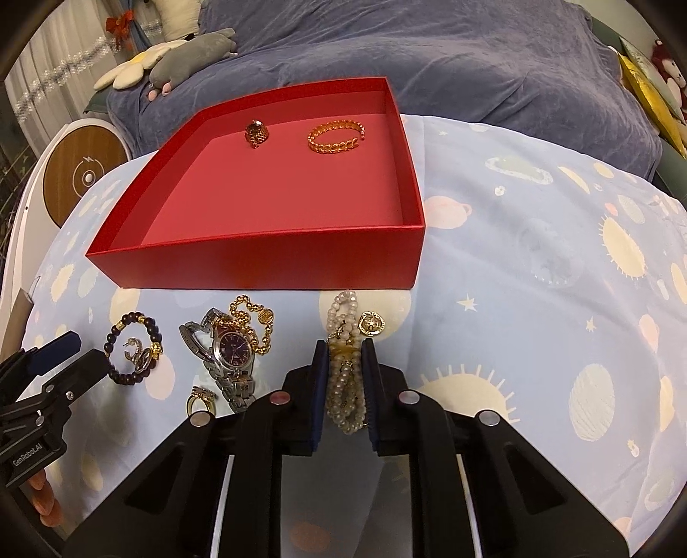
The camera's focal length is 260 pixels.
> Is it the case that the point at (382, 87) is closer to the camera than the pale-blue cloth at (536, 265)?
No
